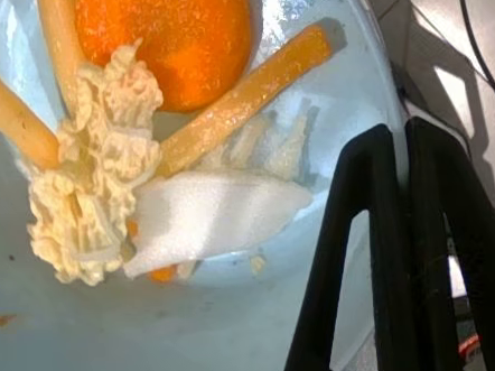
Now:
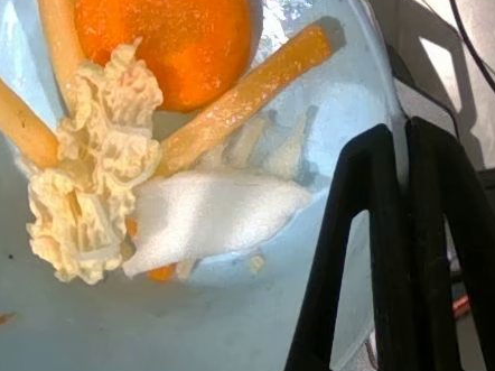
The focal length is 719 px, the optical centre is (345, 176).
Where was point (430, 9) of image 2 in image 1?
[444, 40]
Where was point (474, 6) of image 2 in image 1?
[486, 36]
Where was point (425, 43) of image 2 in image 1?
[439, 72]
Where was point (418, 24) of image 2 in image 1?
[432, 54]
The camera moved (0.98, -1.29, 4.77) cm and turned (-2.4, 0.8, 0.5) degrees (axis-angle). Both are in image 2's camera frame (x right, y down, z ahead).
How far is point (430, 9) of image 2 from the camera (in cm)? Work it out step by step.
In image 1: (444, 40)
Lens distortion: small
Corrected for the turn = (444, 40) rotated by (2.4, -0.8, -0.5) degrees = (433, 8)
Disparity in x = 433 - 430 = 3 px, too small to triangulate
Depth ≈ 104.5 cm
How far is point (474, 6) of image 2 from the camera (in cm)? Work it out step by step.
In image 1: (486, 36)
Lens distortion: small
Corrected for the turn = (486, 36) rotated by (2.4, -0.8, -0.5) degrees = (475, 4)
Disparity in y = 4 - 6 = -2 px, too small to triangulate
Depth ≈ 103.8 cm
